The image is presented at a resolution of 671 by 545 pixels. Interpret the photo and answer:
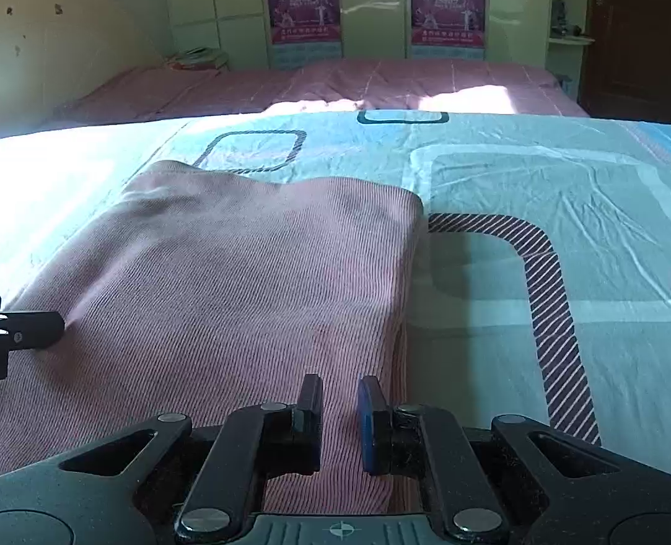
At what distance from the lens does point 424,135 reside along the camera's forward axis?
1.549 feet

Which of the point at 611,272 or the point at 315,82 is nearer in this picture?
the point at 611,272

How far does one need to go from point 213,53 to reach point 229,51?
10.8 cm

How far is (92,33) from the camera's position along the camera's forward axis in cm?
167.0

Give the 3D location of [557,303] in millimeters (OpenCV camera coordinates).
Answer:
(135, 19, 258)

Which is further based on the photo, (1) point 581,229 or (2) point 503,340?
(1) point 581,229

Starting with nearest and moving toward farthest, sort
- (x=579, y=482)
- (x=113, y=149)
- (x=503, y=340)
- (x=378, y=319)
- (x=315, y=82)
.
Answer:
(x=579, y=482)
(x=378, y=319)
(x=503, y=340)
(x=113, y=149)
(x=315, y=82)

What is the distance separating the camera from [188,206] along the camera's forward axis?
0.326 metres

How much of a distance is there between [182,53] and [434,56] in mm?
1417

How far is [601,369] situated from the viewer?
21.5 centimetres

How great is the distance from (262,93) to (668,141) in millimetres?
1441

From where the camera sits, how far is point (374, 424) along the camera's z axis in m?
0.098

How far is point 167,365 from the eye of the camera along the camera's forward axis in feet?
0.647

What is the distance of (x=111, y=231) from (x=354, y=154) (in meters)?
0.245

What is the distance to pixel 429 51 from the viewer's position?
223.2cm

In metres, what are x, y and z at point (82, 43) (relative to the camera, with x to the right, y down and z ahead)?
(-1.107, -1.000, 1.617)

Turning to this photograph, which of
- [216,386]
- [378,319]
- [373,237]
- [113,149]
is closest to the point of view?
[216,386]

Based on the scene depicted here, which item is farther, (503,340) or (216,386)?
(503,340)

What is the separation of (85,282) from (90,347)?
2.24 inches

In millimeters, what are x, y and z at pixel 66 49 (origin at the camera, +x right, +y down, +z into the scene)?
(-1126, -930, 1532)

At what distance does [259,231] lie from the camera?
0.291 metres

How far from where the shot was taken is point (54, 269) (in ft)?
0.809

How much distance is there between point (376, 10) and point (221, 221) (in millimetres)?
2291
